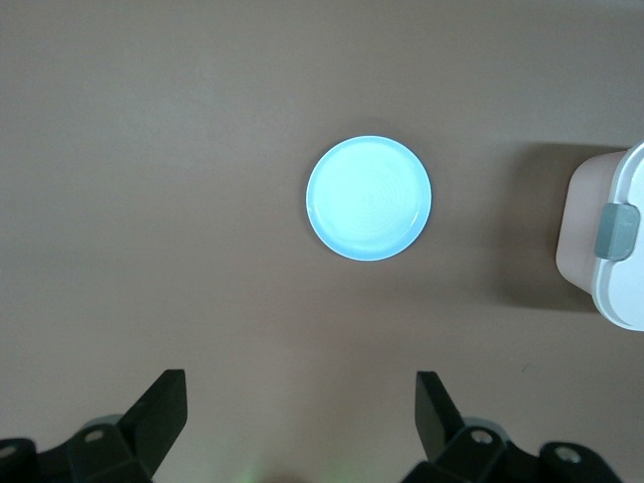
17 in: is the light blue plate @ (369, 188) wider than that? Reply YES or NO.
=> NO.
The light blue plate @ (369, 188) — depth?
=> Approximately 59.1 cm.
